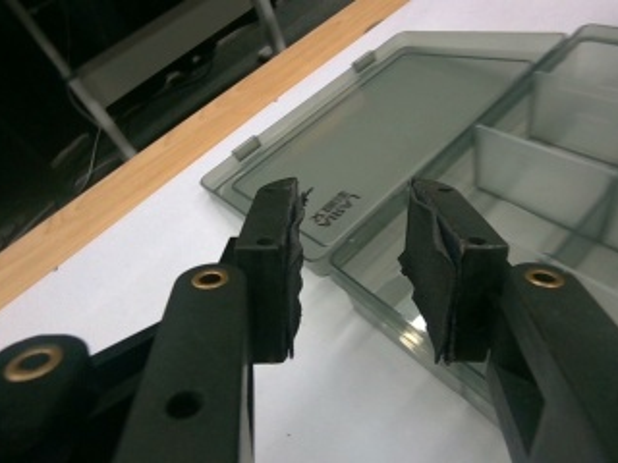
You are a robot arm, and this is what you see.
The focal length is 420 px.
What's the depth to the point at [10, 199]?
147 centimetres
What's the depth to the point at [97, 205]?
36 centimetres
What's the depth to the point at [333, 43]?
42 centimetres
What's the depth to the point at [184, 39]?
159 centimetres
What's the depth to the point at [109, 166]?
165 centimetres
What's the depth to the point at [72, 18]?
148 centimetres
